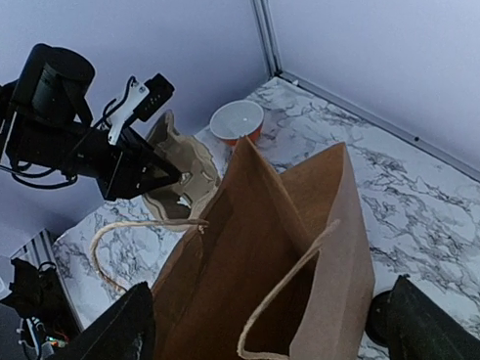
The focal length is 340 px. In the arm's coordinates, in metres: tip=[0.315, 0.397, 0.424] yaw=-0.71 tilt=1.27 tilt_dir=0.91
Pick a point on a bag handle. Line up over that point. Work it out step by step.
Bag handle: at (200, 223)
Spot straight below the gripper: (305, 354)
Error right in the image: about -0.076 m
Error up in the image: about 0.105 m
Image right, in the arm's axes = (cos(yaw), sin(yaw)) = (cos(-0.71), sin(-0.71)) = (0.758, -0.652)
Image up, in the arm's axes = (-sin(yaw), cos(yaw)) = (0.652, 0.758)
Move = error right * image right + error up * image up = -0.076 * (0.758, -0.652) + 0.105 * (0.652, 0.758) = (0.011, 0.129) m
Target = tip + move = (0.315, 0.397) + (0.011, 0.129) = (0.326, 0.526) m
Length of the move = sqrt(0.011^2 + 0.129^2) = 0.129 m
Lined up before the move (within 0.02 m)? 0.129 >= 0.02, so no
